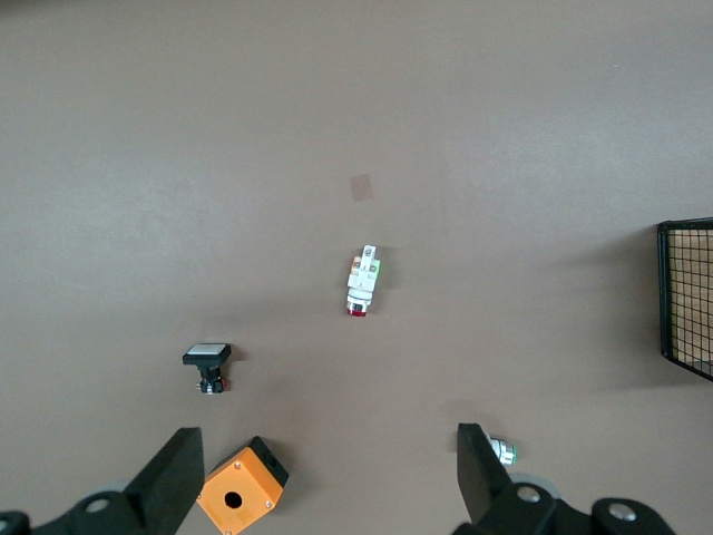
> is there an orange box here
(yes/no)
Yes.
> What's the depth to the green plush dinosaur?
I can't find the green plush dinosaur in this picture.
